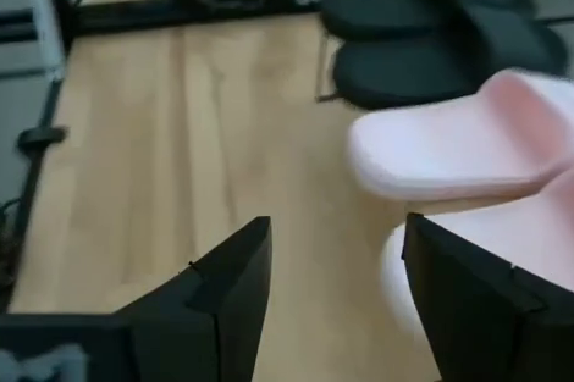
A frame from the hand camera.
Prompt: Is the gripper more to the left than the pink slide at (483, 144) is?
Response: yes

Prompt: How far must I push the gripper forward so the fingertips line up with the pink slide at (483, 144)?
Response: approximately 182 mm

